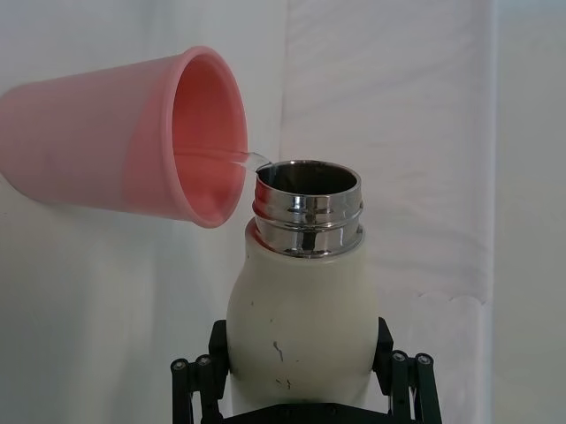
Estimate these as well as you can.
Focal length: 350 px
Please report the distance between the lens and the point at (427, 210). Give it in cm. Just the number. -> 46.2
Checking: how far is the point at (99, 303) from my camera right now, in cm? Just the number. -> 18.4
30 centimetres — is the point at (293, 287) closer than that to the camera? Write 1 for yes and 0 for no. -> 1
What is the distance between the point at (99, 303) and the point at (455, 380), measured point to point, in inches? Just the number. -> 17.2
